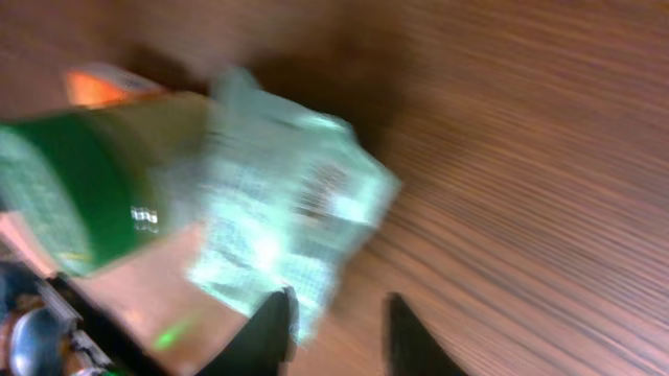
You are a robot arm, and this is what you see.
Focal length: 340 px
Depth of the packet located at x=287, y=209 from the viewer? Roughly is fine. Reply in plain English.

In camera coordinates, the packet located at x=287, y=209 has a depth of 0.13 m.

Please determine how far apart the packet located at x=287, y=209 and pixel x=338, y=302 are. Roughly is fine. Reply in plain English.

The straight-line distance between the packet located at x=287, y=209 and pixel x=338, y=302 is 0.08 m.

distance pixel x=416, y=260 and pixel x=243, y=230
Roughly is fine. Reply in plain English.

The real-world distance between pixel x=416, y=260 and pixel x=243, y=230 is approximately 0.08 m.

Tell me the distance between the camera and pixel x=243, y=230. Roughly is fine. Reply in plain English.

The distance from the camera to pixel x=243, y=230 is 0.15 m.

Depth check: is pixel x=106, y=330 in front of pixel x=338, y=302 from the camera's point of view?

no

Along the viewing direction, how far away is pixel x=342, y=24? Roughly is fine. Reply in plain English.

The distance from the camera to pixel x=342, y=24 comes out to 0.13 m.

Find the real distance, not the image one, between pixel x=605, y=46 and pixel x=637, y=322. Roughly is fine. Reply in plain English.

A string stretched from pixel x=605, y=46 to pixel x=637, y=322 would measure 0.09 m.

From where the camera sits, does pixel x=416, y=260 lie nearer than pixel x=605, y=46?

no

